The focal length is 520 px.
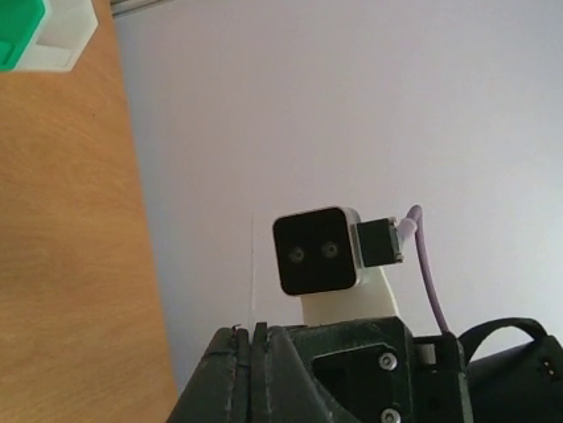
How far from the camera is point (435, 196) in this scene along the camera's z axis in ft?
2.544

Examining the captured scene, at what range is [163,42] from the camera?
0.856 m

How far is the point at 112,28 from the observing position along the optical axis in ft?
2.674

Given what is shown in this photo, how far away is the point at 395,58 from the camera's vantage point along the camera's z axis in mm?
805

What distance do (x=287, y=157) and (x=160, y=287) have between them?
28.0 centimetres

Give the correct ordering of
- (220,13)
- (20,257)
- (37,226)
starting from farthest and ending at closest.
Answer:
(220,13) → (37,226) → (20,257)

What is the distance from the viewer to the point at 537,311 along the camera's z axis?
0.744 meters

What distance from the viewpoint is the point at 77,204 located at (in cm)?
57.2

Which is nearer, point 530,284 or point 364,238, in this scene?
point 364,238

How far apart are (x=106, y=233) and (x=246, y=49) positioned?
394 mm

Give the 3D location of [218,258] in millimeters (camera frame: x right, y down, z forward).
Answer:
(-97, 71, 796)

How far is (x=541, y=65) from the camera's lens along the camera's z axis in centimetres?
77.6

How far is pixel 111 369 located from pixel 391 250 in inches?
16.78

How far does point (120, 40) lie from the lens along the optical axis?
2.841ft

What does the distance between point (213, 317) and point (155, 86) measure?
15.31 inches

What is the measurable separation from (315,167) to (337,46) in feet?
0.655

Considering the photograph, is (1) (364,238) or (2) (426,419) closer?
(2) (426,419)

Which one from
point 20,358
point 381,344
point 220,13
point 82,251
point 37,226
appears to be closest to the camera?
point 381,344

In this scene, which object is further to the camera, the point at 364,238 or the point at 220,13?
the point at 220,13

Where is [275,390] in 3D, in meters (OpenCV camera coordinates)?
(-0.001, 0.024, 0.071)

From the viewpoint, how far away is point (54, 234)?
512mm

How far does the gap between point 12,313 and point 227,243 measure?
403 mm

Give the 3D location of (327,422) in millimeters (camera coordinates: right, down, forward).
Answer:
(5, 25, 63)
